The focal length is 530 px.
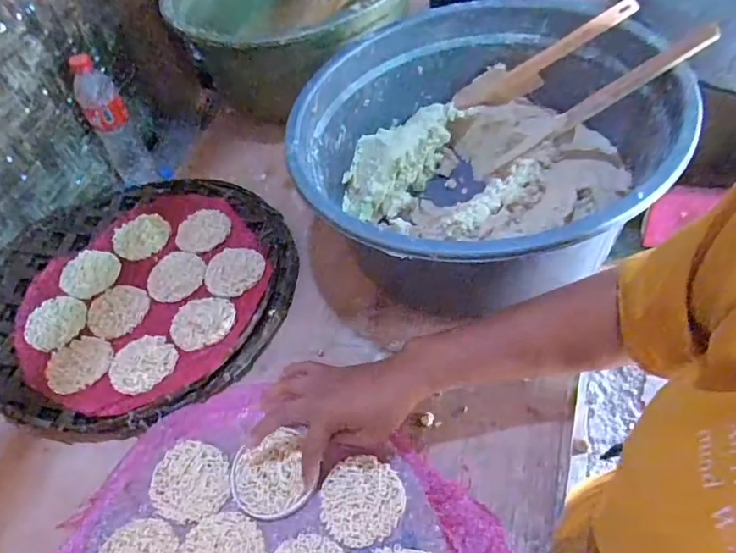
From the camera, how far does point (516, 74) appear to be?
725 millimetres

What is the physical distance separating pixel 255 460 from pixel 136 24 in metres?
0.90

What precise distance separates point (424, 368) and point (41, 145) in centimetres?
77.4

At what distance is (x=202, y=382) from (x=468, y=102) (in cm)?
52.6

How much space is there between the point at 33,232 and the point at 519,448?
76.3 centimetres

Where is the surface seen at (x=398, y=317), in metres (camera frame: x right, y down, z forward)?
(0.038, 0.053, 0.660)

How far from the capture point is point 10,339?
675mm

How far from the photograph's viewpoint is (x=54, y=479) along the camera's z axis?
23.00 inches

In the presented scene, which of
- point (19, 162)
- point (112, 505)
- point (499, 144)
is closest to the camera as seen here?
point (112, 505)

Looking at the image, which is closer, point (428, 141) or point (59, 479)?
point (59, 479)

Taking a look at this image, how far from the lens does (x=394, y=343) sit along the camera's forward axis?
0.64 meters

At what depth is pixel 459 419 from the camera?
559 millimetres

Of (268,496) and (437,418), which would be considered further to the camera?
(437,418)

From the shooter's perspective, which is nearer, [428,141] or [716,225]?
[716,225]

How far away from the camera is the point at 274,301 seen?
0.67 meters

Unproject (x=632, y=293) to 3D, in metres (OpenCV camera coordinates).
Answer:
(0.207, 0.014, 0.425)

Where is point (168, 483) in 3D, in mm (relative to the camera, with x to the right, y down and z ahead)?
(-204, 211, 521)

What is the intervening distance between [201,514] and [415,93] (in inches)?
23.84

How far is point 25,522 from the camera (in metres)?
0.55

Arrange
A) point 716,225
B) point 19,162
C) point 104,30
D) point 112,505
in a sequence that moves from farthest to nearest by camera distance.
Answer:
1. point 104,30
2. point 19,162
3. point 112,505
4. point 716,225

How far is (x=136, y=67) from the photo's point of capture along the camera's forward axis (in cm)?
106.7

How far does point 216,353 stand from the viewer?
0.62 meters

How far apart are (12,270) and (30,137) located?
0.24 meters
